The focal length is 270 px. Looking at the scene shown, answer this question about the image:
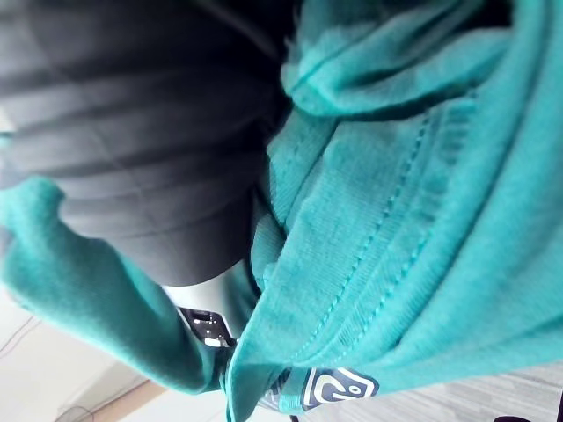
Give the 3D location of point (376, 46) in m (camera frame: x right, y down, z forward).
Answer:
(0.018, -0.030, 0.046)

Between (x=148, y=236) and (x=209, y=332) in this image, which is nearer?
(x=148, y=236)

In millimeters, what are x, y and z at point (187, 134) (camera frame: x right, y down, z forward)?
(-17, -17, 51)

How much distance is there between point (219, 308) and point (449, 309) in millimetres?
59

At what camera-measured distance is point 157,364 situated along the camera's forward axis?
0.095 metres

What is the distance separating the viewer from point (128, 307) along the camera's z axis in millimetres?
87

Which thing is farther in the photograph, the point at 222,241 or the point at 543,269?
the point at 222,241

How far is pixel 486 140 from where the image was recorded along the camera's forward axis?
0.043m

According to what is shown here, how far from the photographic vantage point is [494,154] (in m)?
0.043

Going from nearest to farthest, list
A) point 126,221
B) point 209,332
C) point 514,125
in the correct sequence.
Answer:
point 514,125 < point 126,221 < point 209,332

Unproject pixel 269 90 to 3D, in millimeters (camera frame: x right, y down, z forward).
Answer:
(-1, -27, 55)

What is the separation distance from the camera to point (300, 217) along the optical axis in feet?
0.190

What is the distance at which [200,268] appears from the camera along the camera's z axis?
0.232 feet

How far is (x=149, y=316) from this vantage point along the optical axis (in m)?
0.092

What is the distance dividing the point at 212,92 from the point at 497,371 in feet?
0.294

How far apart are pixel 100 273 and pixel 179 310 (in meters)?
0.027

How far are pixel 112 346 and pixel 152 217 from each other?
54 millimetres

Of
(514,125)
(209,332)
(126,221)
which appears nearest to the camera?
(514,125)

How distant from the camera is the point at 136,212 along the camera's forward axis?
60mm

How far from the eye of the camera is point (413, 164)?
0.048 meters

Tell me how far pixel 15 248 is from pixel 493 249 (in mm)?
118

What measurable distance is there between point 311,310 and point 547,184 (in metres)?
0.050
